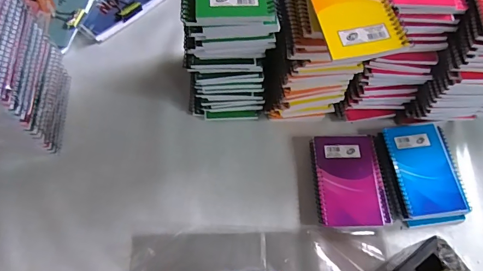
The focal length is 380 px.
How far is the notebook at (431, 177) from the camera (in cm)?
53.8
